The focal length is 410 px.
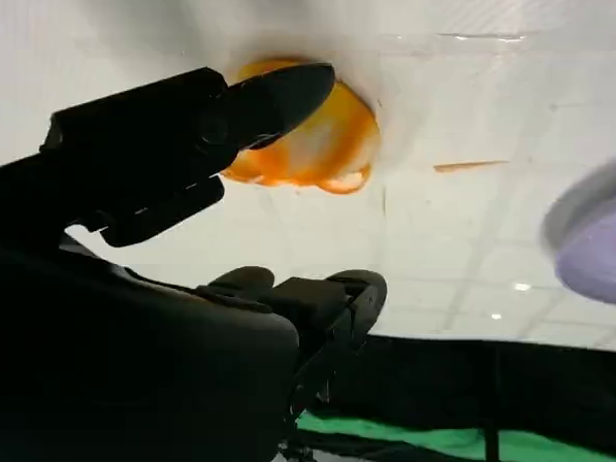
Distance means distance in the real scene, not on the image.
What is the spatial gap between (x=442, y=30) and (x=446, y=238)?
0.182 metres

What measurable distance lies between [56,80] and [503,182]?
29.3cm

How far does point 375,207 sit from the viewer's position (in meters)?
0.310

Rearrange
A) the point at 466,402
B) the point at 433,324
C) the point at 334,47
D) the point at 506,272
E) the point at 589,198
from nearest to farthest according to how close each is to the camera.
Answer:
the point at 334,47 → the point at 589,198 → the point at 506,272 → the point at 433,324 → the point at 466,402

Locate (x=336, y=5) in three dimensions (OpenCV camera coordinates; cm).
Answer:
(1.3, -10.3, 18.5)

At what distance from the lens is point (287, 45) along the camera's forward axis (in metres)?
0.206

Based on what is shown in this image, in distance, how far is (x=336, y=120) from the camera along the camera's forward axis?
21.5cm

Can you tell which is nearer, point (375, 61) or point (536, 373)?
point (375, 61)

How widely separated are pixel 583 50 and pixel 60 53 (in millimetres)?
274

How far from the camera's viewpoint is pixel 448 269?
376 millimetres

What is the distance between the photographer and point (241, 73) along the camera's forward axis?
224 mm

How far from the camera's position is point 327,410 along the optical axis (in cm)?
75.3

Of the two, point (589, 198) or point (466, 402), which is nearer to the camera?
point (589, 198)

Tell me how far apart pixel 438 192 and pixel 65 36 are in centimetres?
24.7

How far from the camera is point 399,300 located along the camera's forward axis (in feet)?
1.486

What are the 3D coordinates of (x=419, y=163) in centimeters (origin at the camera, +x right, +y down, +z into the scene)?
(7.2, -4.4, 26.1)

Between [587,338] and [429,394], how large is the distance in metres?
0.336

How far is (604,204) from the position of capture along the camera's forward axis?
24.2 cm

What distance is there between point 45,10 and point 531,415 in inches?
33.78

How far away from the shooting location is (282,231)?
1.173 feet

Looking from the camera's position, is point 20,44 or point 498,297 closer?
point 20,44

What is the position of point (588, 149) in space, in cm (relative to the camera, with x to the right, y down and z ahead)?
(15.8, -4.6, 22.7)

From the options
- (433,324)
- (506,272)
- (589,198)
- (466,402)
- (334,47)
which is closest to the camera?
(334,47)
